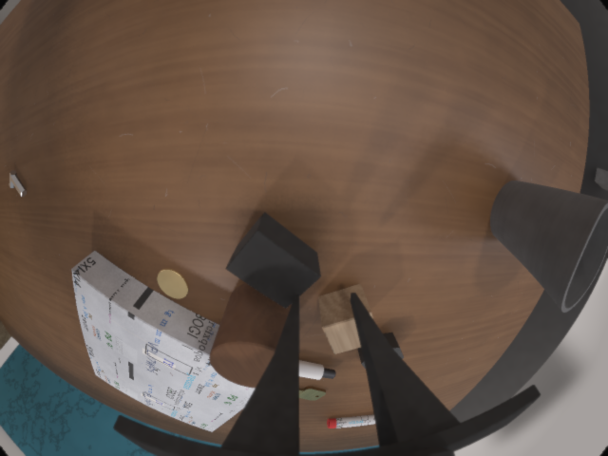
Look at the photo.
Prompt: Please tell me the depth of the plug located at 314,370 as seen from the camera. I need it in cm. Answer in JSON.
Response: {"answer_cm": 16.7}

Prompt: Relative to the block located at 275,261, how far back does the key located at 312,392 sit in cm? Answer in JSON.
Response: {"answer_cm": 8.7}

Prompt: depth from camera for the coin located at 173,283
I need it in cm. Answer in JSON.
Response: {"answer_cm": 14.1}

